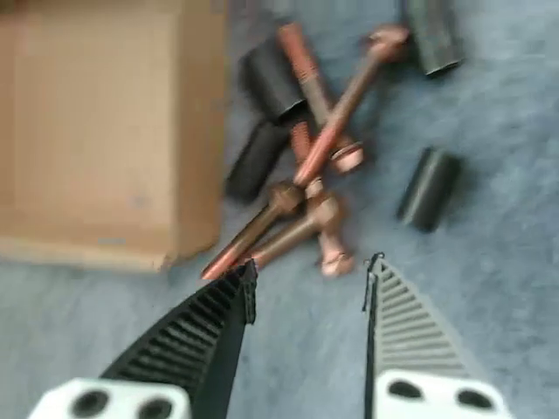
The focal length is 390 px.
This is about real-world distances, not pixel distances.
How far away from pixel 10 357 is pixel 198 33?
0.918 ft

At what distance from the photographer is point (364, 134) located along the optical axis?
7.44 inches

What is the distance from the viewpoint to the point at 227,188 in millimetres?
212

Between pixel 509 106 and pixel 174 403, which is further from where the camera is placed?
pixel 509 106

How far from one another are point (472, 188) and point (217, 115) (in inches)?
5.00

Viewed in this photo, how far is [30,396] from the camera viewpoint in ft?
0.979

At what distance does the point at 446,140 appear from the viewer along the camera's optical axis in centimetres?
17.7

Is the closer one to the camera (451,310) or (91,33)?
(451,310)

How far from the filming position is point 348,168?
0.182 meters

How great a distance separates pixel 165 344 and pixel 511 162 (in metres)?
0.158

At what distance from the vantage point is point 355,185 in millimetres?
194

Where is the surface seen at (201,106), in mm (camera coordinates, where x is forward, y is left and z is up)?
(191, 38, 50)

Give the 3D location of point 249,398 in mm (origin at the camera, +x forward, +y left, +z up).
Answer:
(232, 18, -111)

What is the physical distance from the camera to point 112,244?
198mm

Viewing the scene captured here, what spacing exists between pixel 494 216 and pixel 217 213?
0.442 ft

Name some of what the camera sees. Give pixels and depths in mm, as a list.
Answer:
- cardboard box (199, 175): 190 mm

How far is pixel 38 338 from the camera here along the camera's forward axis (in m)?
0.285

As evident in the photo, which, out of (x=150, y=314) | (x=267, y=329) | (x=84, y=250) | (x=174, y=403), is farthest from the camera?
(x=150, y=314)
